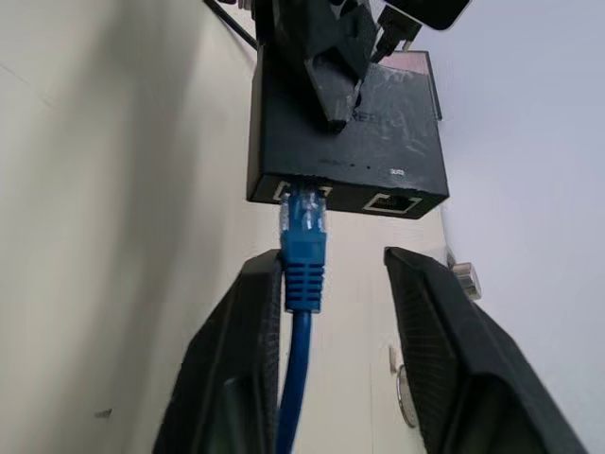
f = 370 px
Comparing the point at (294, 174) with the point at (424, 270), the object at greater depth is the point at (294, 174).
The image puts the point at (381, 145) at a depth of 11.6 cm.
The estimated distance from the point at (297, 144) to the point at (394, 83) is 4.6 cm.
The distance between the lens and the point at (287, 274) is 9.6 cm.
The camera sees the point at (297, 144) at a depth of 10.8 cm.
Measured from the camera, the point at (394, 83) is 12.7 cm away.
